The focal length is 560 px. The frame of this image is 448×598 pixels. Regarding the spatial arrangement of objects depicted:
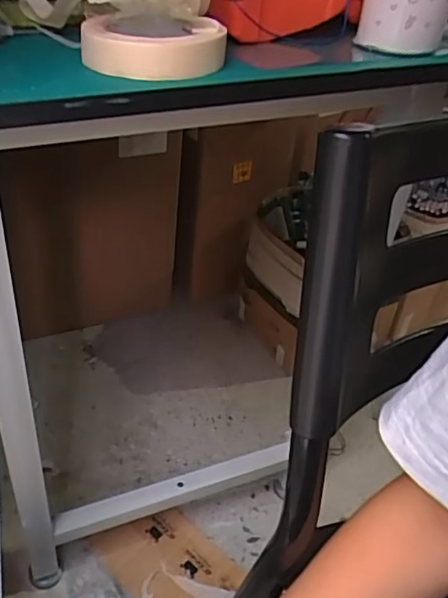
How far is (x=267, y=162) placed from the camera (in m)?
1.23

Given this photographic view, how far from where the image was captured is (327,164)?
0.27m

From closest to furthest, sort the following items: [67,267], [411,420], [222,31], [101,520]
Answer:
[411,420], [222,31], [101,520], [67,267]

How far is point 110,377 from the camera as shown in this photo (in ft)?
3.88

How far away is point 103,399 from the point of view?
3.689ft

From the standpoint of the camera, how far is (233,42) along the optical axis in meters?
0.51

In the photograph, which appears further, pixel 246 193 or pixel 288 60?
pixel 246 193

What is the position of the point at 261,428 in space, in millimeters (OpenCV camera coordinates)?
(68, 252, 1096)

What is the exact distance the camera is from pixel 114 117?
396mm

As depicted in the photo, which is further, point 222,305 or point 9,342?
point 222,305

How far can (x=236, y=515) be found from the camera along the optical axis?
3.101ft

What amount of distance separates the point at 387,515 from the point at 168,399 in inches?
32.68

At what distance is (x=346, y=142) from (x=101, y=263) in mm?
1013

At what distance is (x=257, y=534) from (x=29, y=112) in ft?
2.56

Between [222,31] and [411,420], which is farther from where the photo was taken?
[222,31]

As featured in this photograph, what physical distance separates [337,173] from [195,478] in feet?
2.21

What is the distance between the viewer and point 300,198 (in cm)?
115.1

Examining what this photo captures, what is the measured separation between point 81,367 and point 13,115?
2.922 feet

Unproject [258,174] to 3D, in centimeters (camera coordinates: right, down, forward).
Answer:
(7.1, -27.3, 125.4)

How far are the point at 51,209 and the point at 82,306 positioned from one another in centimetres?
28.7

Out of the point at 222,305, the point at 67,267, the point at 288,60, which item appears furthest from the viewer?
the point at 222,305

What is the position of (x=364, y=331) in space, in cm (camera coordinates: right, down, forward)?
(8.3, 2.0, 35.2)

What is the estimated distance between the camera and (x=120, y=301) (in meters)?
1.32
